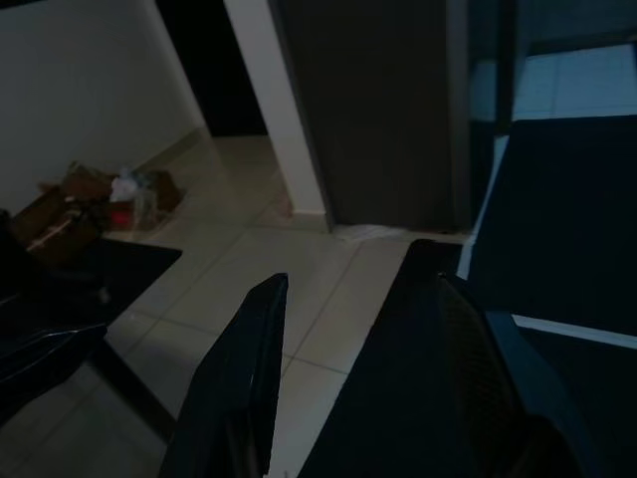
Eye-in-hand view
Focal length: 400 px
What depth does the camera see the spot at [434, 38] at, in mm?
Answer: 931 mm
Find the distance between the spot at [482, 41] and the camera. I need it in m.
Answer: 1.057 m
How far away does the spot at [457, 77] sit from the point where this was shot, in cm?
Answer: 96.8 cm
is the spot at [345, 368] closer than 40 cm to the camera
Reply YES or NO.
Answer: NO
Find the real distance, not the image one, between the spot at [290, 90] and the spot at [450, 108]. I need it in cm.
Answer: 45.6 cm
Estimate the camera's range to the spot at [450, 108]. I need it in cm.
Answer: 101.5 cm
